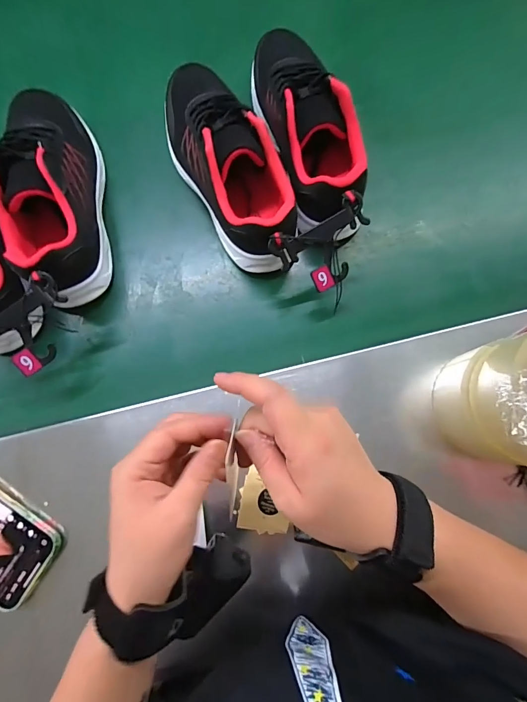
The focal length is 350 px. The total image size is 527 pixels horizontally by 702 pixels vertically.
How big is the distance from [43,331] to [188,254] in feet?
0.61

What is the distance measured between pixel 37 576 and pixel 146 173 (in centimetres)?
44.3

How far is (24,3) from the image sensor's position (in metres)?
0.52

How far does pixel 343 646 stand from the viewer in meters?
0.25

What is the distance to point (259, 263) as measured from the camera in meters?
0.40

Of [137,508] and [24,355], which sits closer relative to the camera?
[137,508]

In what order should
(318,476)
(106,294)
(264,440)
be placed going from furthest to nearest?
(106,294)
(264,440)
(318,476)

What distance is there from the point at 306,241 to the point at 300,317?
0.09 meters

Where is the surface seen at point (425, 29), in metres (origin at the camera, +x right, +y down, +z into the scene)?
(0.292, -0.581, 0.640)

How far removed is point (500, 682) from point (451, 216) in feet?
1.42

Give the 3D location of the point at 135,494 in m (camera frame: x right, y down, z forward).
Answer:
(-0.075, 0.084, 0.209)

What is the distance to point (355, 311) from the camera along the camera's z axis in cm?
39.8

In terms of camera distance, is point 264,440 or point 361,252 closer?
point 264,440

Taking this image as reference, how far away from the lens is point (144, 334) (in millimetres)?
402

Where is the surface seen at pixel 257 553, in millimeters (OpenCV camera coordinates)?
(-7, 242, 423)

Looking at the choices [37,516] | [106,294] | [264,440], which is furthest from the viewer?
[106,294]

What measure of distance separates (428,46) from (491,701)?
89.7 cm

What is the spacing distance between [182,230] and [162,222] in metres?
0.03

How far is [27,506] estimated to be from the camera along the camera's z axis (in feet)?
1.12

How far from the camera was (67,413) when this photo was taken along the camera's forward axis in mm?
387

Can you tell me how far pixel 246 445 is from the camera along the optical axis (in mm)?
218

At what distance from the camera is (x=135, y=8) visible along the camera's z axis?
525 millimetres

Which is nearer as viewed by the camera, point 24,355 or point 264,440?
point 264,440
